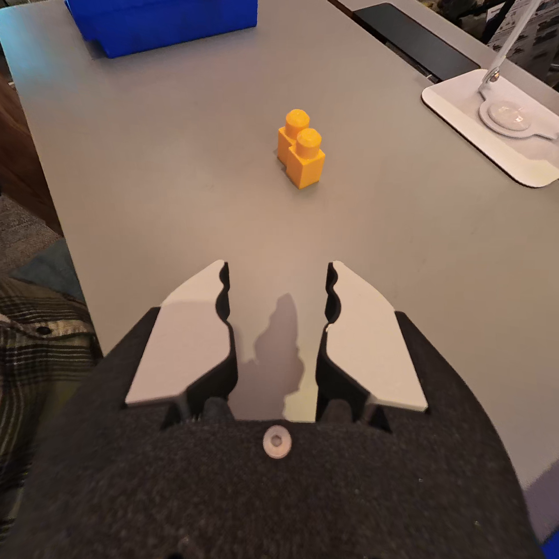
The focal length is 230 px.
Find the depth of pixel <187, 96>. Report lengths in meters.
0.351 m

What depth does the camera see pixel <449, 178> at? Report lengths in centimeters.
31.1 cm

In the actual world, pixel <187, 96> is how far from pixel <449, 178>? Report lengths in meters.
0.391 m

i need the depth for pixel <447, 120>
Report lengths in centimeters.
34.9 cm

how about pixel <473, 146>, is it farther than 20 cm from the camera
yes

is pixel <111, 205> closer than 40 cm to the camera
yes

